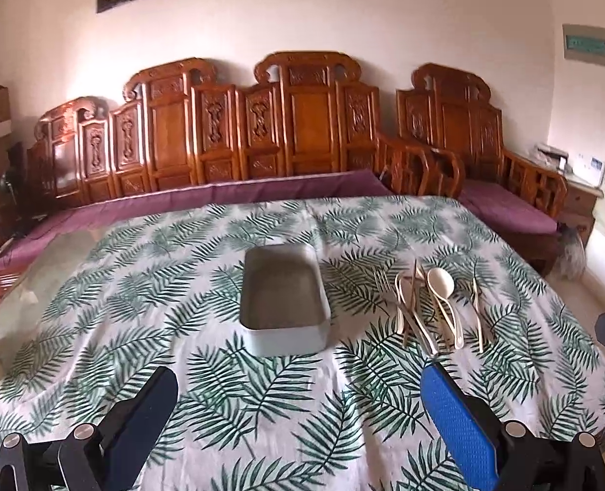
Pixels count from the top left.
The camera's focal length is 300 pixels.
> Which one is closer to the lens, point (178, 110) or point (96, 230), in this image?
Point (96, 230).
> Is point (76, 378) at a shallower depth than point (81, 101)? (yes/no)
Yes.
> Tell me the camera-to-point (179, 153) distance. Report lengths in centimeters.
137.9cm.
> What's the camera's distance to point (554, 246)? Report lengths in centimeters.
108.7cm.
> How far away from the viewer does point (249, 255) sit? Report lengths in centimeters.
52.0cm.
